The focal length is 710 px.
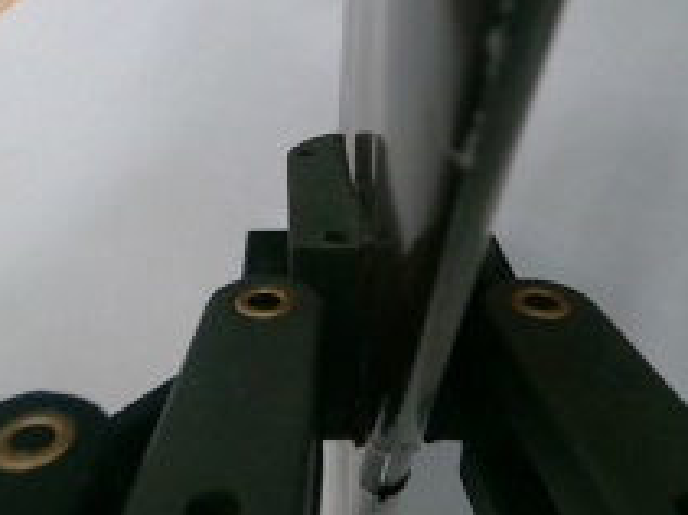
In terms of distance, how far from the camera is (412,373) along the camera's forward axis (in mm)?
78

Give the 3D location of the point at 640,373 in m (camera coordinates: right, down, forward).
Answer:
(0.028, 0.011, 0.069)

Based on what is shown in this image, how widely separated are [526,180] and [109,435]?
1.061ft

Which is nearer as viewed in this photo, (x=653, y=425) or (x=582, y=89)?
(x=653, y=425)

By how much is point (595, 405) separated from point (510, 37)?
0.034 m

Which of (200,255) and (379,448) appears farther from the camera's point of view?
(200,255)

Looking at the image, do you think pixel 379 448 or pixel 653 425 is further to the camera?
pixel 379 448

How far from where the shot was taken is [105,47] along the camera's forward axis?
1.381ft

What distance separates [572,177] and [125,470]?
33.1cm

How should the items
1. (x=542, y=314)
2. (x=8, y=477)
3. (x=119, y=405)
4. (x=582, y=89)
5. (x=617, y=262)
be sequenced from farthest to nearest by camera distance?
(x=582, y=89) → (x=617, y=262) → (x=119, y=405) → (x=542, y=314) → (x=8, y=477)

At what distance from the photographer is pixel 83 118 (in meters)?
0.387

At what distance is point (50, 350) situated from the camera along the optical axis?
309 mm

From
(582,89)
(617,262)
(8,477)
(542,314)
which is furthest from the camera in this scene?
(582,89)

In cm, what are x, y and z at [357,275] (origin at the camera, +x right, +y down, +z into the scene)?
(0.2, 0.2, 8.7)

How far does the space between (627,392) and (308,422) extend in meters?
0.029

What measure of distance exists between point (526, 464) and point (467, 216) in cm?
3.0

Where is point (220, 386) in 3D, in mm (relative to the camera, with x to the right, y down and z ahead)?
(-11, 12, 66)

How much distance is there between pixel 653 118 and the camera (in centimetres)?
38.5

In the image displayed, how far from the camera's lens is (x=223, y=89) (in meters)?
0.399

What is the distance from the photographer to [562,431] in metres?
0.062

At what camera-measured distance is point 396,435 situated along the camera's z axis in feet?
0.279

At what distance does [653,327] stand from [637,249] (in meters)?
0.041

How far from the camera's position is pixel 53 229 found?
0.345 m
